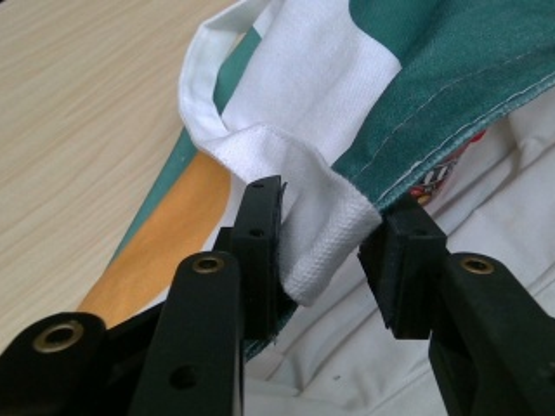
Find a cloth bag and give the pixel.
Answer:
(486, 78)

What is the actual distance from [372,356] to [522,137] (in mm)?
162

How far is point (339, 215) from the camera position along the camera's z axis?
8.9 centimetres

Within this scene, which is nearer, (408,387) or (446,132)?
(446,132)

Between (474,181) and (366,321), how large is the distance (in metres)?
0.116

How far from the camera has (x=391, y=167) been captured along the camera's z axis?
0.300 feet

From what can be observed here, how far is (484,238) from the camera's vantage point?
8.08 inches

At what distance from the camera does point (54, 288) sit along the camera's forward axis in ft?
0.781

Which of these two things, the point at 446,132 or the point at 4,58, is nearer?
the point at 446,132

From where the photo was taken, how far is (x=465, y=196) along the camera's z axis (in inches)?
8.80

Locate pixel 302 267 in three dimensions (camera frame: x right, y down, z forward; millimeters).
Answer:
(6, 14, 90)

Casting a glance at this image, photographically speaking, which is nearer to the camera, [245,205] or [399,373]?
[245,205]

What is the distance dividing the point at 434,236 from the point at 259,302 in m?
0.041

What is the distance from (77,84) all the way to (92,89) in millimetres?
17

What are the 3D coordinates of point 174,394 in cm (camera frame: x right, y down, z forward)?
(-1.3, 2.4, 4.9)

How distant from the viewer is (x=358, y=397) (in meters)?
0.170

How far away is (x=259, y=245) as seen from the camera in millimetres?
81

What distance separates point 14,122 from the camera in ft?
0.994
